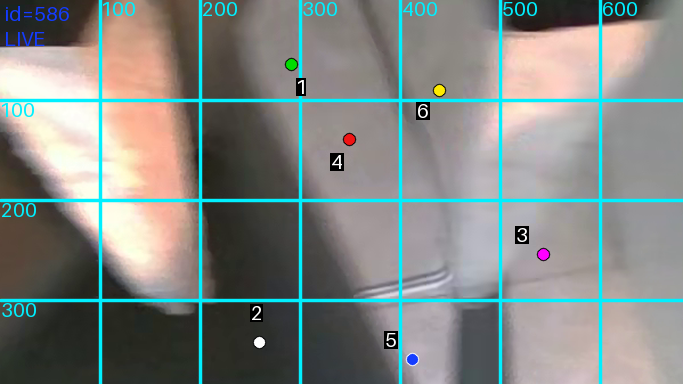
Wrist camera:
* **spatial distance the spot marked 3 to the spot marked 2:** 0.691 m
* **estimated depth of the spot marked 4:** 0.834 m
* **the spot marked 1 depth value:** 0.797 m
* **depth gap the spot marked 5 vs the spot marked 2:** 0.742 m
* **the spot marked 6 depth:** 0.787 m
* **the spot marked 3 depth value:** 0.886 m
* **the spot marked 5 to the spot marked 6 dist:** 0.392 m
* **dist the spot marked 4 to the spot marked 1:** 0.104 m
